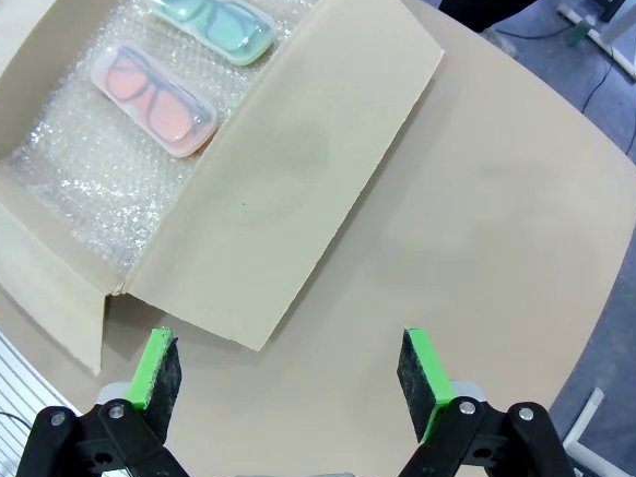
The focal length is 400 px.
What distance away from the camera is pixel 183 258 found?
28.7cm

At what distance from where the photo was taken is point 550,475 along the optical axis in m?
0.072

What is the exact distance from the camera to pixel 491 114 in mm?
379

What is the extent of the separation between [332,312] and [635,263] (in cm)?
147.2

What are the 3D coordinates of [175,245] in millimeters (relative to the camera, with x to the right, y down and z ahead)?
(-106, 5, 281)

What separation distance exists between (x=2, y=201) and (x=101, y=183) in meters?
0.110

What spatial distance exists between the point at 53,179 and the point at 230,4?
268 mm

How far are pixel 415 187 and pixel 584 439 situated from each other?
4.758 ft

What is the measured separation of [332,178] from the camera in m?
0.333

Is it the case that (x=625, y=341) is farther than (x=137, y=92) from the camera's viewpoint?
Yes

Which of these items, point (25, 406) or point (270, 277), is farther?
point (25, 406)

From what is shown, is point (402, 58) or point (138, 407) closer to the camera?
point (138, 407)

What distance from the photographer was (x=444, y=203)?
371mm

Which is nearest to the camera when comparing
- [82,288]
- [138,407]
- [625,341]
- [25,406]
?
[138,407]

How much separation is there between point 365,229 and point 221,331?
16.0 centimetres

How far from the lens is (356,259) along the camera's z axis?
36.6cm

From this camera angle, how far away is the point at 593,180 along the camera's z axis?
37.4cm

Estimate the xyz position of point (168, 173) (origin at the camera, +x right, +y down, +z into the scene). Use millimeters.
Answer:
(-147, -64, 367)

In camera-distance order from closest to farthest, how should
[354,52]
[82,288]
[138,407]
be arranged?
[138,407], [82,288], [354,52]

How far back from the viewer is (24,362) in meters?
0.494

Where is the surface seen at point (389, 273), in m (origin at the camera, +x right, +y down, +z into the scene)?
(0.067, 0.033, 0.365)

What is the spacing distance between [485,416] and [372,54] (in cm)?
31.0

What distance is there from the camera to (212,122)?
1.200 feet
